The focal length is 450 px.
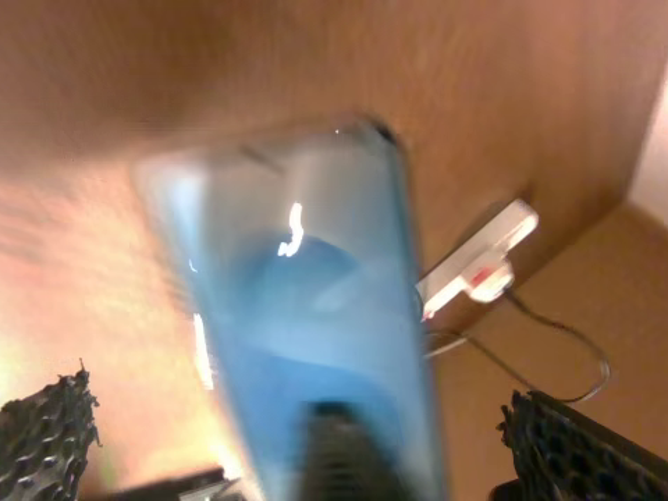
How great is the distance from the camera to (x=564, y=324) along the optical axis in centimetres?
78.6

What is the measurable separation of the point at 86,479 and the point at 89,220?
32.1 centimetres

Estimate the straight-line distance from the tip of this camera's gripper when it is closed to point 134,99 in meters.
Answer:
0.143

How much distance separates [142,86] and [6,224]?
8.2cm

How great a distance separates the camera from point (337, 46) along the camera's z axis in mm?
215

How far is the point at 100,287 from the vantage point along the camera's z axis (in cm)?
23.6

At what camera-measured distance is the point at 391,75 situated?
9.83 inches

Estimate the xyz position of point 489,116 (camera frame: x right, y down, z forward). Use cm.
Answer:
(11.4, -9.9, 34.0)

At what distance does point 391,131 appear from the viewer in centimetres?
28.5

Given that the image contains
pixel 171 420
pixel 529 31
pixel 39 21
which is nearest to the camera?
pixel 39 21

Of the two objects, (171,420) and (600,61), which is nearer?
(600,61)

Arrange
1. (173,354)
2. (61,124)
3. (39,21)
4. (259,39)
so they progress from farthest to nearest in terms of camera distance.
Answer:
(173,354) > (259,39) > (61,124) > (39,21)

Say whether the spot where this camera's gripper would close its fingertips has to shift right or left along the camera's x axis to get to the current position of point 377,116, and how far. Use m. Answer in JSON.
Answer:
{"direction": "right", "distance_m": 0.032}

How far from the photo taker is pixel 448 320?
719mm

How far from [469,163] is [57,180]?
0.302 meters

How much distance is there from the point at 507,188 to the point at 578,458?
1.372 feet

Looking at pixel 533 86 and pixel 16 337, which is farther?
pixel 533 86

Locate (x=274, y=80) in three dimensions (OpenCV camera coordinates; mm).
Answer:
(-27, -79, 207)

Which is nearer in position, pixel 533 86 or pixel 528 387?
pixel 533 86

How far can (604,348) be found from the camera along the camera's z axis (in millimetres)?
750

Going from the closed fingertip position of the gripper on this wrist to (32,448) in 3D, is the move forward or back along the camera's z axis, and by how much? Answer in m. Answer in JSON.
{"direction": "back", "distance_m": 0.019}

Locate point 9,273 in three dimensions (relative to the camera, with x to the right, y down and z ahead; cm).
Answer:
(-14.9, 1.1, 19.7)

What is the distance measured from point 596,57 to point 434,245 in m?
0.206

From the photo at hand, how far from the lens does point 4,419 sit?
7.2cm

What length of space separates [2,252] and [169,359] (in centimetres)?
16.4

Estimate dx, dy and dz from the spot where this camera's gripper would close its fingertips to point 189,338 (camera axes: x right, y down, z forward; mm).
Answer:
(-99, 30, 229)

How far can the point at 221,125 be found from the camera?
0.682 feet
